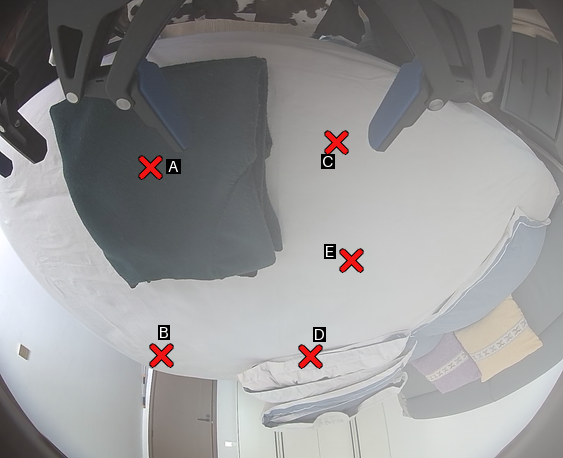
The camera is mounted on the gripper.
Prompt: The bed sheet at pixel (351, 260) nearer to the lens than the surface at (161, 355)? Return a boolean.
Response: True

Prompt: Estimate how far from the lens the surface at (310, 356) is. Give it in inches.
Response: Around 25.9 in.

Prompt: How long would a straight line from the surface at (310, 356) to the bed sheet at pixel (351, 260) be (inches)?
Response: Around 21.8 in.

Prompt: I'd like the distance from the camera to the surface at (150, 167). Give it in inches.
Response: Around 7.3 in.

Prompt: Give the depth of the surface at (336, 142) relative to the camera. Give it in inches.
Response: Around 7.9 in.

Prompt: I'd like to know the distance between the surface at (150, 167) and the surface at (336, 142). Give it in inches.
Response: Around 7.4 in.

